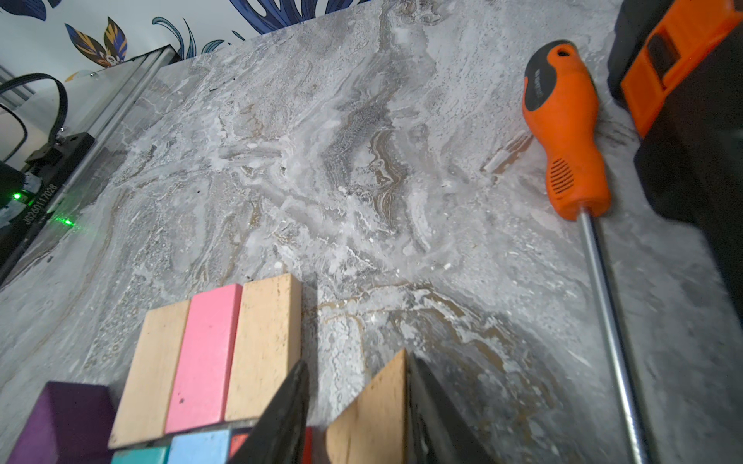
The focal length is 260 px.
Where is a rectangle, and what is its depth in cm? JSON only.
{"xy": [269, 321], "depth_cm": 12.5}
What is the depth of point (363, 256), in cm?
14.6
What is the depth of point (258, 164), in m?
0.211
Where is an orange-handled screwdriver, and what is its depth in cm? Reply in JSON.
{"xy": [561, 99], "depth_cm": 13.5}
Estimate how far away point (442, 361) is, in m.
0.112
